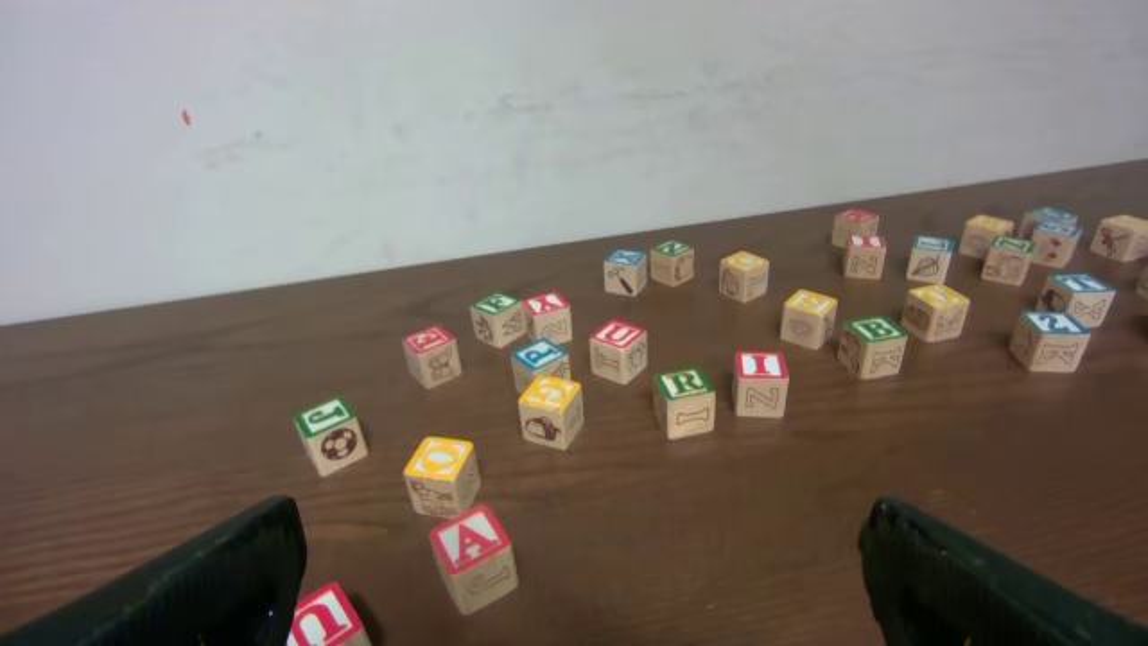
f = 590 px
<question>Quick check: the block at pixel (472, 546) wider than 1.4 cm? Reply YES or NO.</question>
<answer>YES</answer>
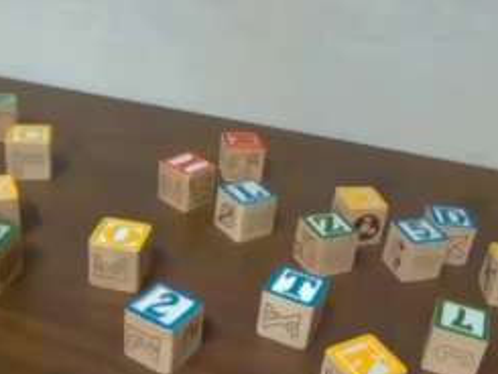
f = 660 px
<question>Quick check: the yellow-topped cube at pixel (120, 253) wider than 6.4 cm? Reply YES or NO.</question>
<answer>NO</answer>
